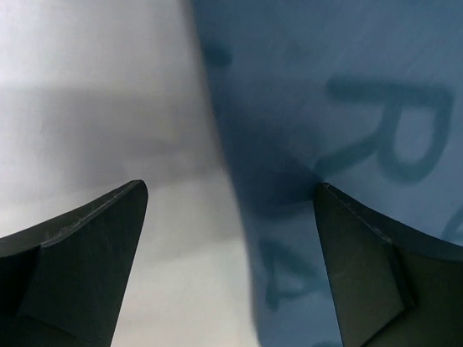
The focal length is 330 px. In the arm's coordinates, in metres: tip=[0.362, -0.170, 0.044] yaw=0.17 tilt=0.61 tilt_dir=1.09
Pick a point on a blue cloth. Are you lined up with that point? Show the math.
Blue cloth: at (360, 70)
Where the gripper would land if lowered vertically: (217, 172)
Error right in the picture: about 0.063 m
Error up in the picture: about 0.049 m
Picture right, in the arm's axes = (cos(yaw), sin(yaw)) = (cos(0.17), sin(0.17)) = (0.986, 0.169)
Picture up, in the arm's axes = (-sin(yaw), cos(yaw)) = (-0.169, 0.986)
Move = error right * picture right + error up * picture up = 0.063 * (0.986, 0.169) + 0.049 * (-0.169, 0.986) = (0.054, 0.059) m
New position = tip + move = (0.362, -0.170) + (0.054, 0.059) = (0.416, -0.111) m
Length of the move = sqrt(0.054^2 + 0.059^2) = 0.080 m
Lined up (within 0.02 m)? 0.080 >= 0.02, so no
